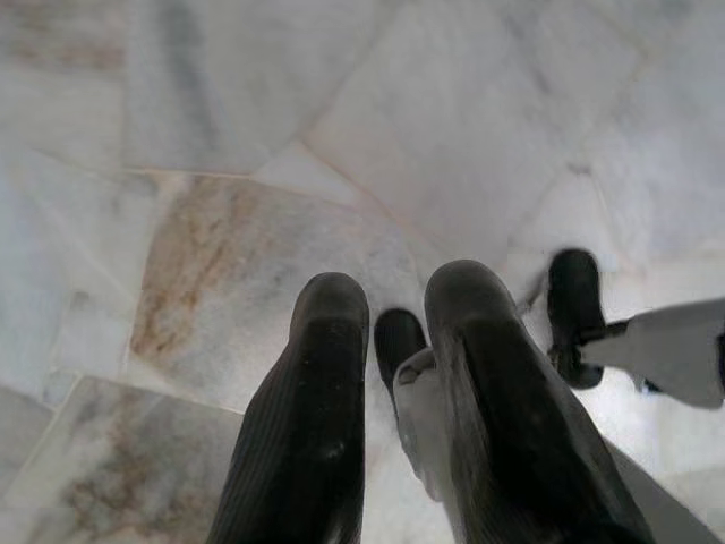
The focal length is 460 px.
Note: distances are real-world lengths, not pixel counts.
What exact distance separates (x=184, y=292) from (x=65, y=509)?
0.352m

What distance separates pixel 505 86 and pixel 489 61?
0.040m

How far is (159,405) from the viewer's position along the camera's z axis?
640mm

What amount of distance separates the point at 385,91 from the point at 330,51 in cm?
9.2

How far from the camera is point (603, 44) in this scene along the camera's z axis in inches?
24.58

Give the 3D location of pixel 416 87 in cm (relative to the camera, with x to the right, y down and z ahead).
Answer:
(6.8, -25.2, 62.3)

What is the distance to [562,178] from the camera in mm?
634

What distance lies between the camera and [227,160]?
24.48 inches

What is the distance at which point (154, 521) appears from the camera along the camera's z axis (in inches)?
25.49

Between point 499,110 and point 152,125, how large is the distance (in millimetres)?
472

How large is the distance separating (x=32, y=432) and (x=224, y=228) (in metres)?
0.394

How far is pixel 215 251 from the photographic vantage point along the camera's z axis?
629mm

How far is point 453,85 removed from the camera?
624mm

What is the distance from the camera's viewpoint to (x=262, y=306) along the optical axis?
2.079ft

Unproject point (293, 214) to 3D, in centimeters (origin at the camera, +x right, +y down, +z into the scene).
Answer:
(-9.9, -7.9, 62.7)

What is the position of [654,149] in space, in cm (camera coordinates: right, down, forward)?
(40.1, -17.3, 63.6)

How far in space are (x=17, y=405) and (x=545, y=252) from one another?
2.512 feet

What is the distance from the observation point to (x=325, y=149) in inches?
24.58
